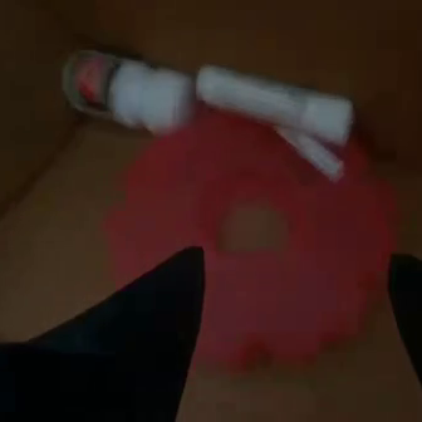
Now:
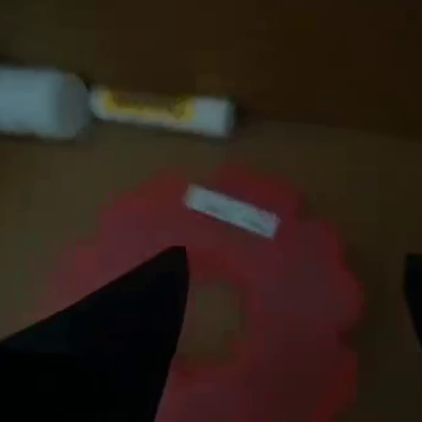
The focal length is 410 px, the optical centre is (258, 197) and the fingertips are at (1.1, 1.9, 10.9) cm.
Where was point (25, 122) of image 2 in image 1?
[144, 120]
